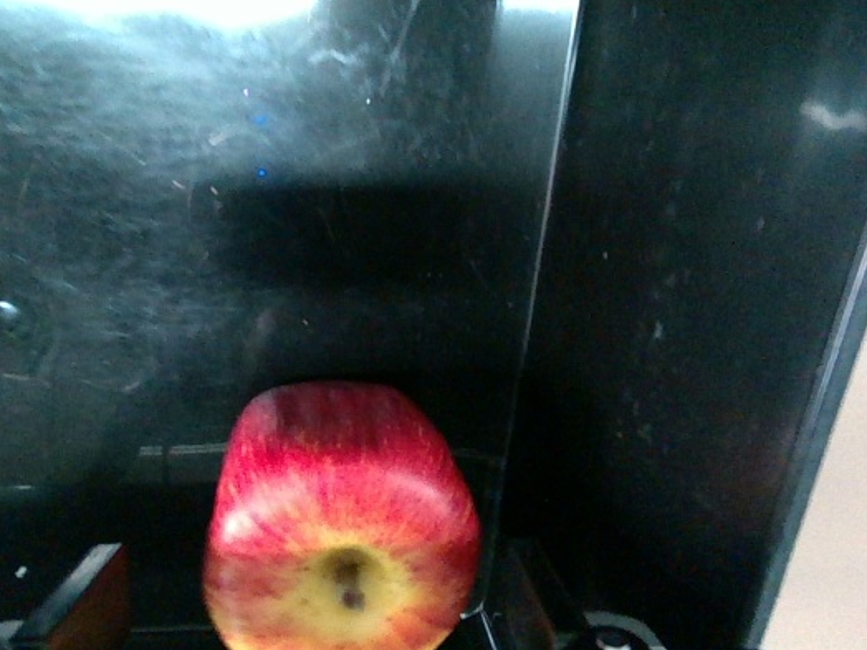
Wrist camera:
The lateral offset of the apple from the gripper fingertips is 0.6 cm to the right.
